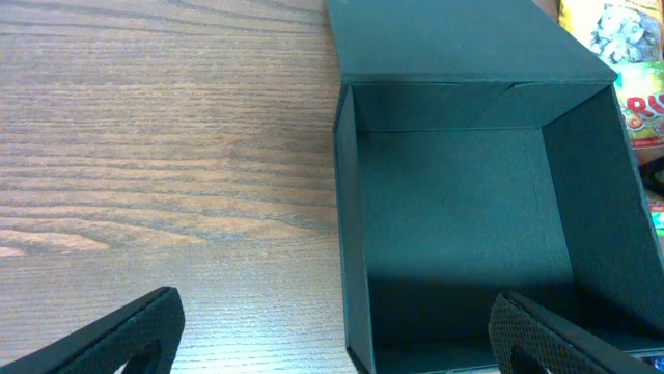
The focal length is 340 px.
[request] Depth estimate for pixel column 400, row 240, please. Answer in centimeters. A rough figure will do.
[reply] about 28 centimeters
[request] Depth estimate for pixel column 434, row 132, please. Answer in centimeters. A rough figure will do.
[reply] about 30 centimeters
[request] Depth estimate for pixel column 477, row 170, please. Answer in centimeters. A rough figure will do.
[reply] about 30 centimeters
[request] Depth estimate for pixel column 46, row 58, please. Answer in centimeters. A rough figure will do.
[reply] about 29 centimeters
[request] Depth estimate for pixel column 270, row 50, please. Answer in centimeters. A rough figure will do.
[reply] about 31 centimeters
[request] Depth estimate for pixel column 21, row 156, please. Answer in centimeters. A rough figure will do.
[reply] about 27 centimeters
